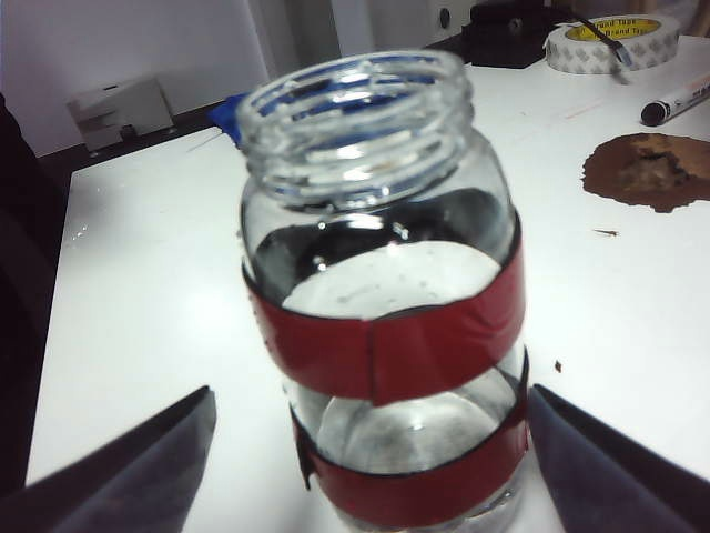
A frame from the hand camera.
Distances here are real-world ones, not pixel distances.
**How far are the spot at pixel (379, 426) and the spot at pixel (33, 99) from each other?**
roughly 391.7cm

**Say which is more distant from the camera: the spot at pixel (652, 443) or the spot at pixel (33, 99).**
the spot at pixel (33, 99)

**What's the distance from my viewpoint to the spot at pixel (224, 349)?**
roughly 24.1cm

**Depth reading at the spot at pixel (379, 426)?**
roughly 10.7cm

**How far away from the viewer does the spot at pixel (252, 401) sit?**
roughly 20.9cm

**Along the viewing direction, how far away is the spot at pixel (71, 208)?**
roughly 44.0cm

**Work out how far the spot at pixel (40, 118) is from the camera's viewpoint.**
roughly 330.2cm

